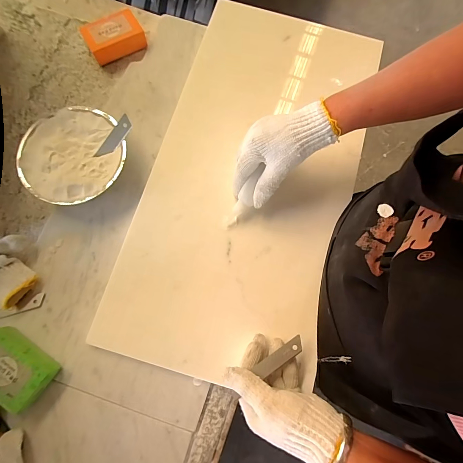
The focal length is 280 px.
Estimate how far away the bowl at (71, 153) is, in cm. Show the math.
Edge pixels: (16, 156), (126, 156)
Actual size: about 16.4 cm
Size in pixels = 126 - 16 = 110 px
Distance = focal length * actual size / size in pixels = 280 * 16.4 / 110 = 41.7 cm
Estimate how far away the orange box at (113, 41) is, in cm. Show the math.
Edge pixels: (88, 47), (141, 26)
Actual size: about 9.8 cm
Size in pixels = sqrt((141 - 88)^2 + (47 - 26)^2) = 57 px
Distance = focal length * actual size / size in pixels = 280 * 9.8 / 57 = 48.1 cm
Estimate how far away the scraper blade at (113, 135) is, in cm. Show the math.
Edge pixels: (126, 114), (94, 157)
Actual size: about 7.6 cm
Size in pixels = sqrt((126 - 94)^2 + (157 - 114)^2) = 54 px
Distance = focal length * actual size / size in pixels = 280 * 7.6 / 54 = 39.4 cm
